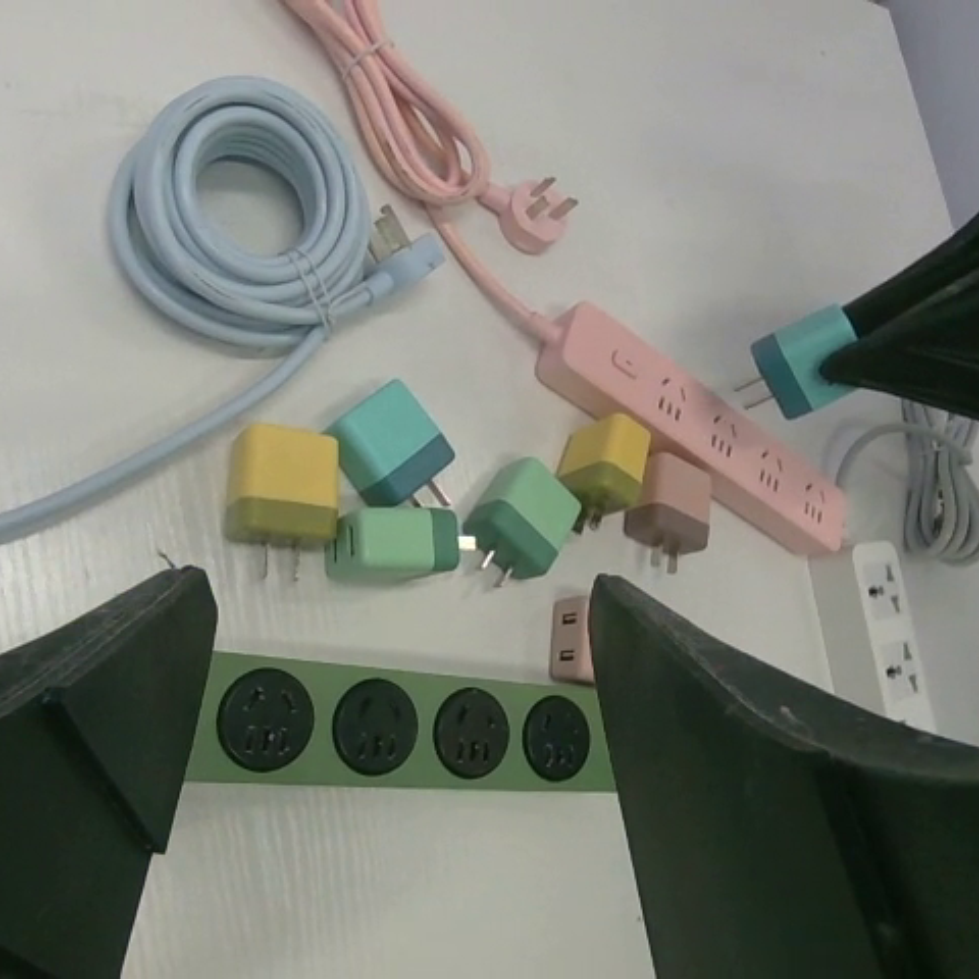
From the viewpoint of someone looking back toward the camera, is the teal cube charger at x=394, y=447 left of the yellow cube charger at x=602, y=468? no
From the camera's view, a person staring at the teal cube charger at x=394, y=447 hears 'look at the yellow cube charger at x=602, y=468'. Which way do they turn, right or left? right
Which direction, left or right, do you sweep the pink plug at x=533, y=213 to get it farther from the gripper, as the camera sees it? right
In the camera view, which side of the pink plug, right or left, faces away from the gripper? right
